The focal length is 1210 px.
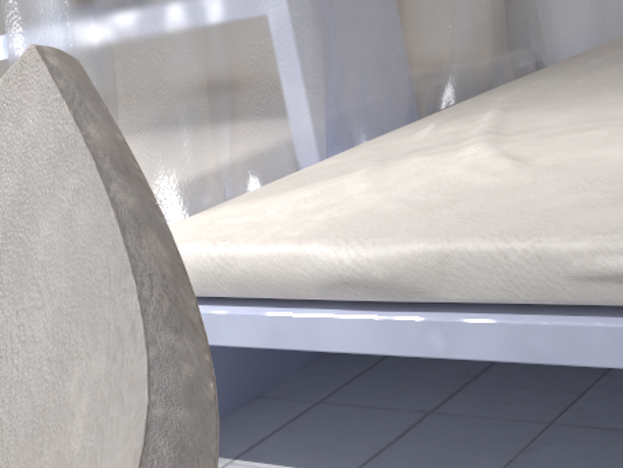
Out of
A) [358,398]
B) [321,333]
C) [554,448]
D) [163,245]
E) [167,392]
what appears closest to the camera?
[167,392]

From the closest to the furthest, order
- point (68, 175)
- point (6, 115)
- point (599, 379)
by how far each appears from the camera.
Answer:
1. point (68, 175)
2. point (6, 115)
3. point (599, 379)

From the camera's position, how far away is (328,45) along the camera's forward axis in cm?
257

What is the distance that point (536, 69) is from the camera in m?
3.63

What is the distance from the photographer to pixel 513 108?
2.45 meters

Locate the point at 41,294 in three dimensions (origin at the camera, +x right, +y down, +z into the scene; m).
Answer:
(-0.21, 0.05, 0.93)

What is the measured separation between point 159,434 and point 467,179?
3.98 feet

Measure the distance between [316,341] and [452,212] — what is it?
0.26 m

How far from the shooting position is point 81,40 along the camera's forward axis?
2039 mm

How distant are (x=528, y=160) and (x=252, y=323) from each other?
1.65ft

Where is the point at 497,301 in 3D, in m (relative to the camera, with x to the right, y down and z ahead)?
(0.24, 0.08, 1.54)

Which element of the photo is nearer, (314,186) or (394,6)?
(314,186)

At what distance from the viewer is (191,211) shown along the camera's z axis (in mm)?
2221

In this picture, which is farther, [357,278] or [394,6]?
[394,6]

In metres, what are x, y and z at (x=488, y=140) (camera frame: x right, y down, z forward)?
(0.31, -0.16, 2.10)

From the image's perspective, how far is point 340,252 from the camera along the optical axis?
1659 millimetres

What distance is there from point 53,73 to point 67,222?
15 cm

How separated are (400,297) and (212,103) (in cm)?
81

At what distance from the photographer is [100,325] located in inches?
32.9

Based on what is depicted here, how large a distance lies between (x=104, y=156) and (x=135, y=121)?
4.25ft

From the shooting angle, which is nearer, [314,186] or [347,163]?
[314,186]

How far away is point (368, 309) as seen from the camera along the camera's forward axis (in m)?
1.68

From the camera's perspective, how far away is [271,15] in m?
2.48
